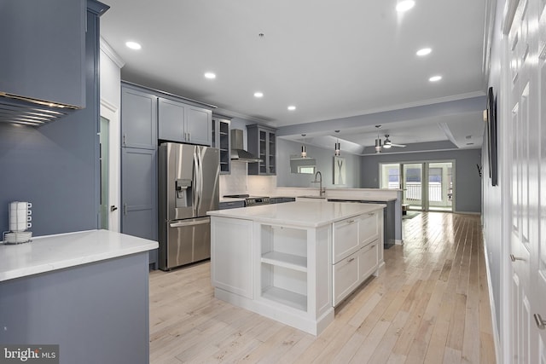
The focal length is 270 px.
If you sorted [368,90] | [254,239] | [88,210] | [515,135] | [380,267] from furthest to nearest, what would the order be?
[368,90]
[380,267]
[254,239]
[88,210]
[515,135]

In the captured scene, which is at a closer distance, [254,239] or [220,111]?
[254,239]

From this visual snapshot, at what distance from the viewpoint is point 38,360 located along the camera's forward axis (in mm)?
1105

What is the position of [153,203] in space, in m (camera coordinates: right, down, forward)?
(-1.66, 0.30, 3.75)

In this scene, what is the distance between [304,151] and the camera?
21.8 ft

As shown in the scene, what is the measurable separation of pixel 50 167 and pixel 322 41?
260 cm

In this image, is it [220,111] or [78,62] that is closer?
[78,62]

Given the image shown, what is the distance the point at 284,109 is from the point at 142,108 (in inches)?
111

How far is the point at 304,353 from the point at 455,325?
1.35 metres

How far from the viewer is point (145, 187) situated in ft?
12.0

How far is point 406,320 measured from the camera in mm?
2354

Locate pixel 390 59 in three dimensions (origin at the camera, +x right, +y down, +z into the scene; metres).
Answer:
(1.41, -1.47, 3.22)

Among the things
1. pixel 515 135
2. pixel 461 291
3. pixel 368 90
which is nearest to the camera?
pixel 515 135

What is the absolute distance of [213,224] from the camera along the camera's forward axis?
283cm

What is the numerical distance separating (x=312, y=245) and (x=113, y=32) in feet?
9.07

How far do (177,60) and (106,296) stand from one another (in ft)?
9.38

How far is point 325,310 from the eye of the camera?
2.27 m

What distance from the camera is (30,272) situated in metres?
1.06

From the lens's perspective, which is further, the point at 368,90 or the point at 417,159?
the point at 417,159

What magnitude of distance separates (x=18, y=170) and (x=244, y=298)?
1977 millimetres

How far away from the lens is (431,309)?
2537mm

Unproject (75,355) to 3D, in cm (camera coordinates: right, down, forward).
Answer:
(-89, 78, 121)

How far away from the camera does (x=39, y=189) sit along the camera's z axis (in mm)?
1560
